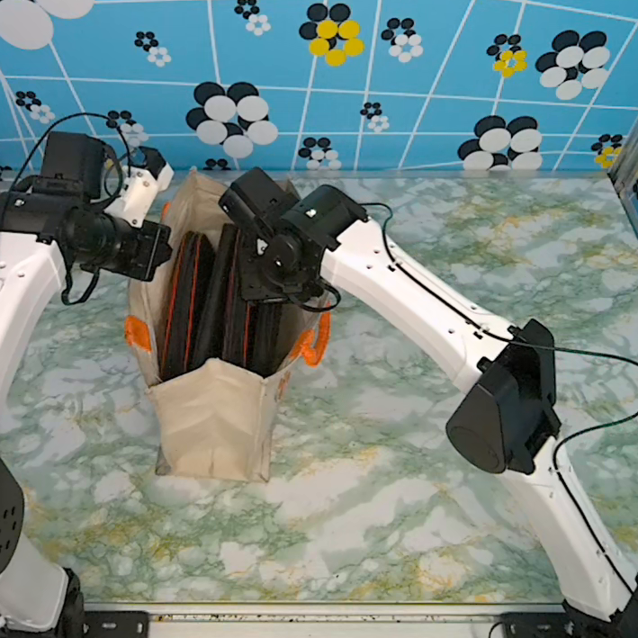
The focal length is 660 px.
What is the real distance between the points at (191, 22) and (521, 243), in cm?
65.9
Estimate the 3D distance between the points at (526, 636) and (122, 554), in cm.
48.3
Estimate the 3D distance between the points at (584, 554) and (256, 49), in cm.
81.0
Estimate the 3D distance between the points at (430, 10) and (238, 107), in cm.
35.7
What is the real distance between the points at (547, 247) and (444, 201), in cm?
19.0
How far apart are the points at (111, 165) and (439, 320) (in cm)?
36.0
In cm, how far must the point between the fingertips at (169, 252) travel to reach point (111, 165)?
18.3
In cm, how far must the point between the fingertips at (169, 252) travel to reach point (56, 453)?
32.8
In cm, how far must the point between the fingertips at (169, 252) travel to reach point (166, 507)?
33.0
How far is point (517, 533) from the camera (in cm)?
83.6
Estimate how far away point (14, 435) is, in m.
0.920
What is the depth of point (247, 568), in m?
0.811
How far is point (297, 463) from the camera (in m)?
0.894
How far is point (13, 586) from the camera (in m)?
0.560
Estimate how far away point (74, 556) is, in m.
0.817
